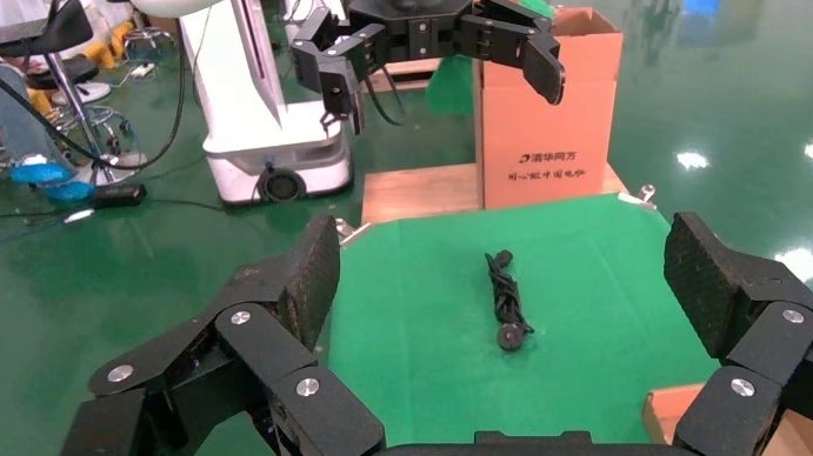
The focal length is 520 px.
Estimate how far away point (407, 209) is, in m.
2.22
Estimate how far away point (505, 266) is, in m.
0.86
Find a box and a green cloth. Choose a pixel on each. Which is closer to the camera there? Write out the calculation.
Box: pixel (540, 140), depth ≈ 165.4 cm
Green cloth: pixel (419, 360), depth ≈ 70.9 cm
Compare the depths: 70.9 < 165.4
Answer: green cloth
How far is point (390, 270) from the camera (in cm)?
87.1
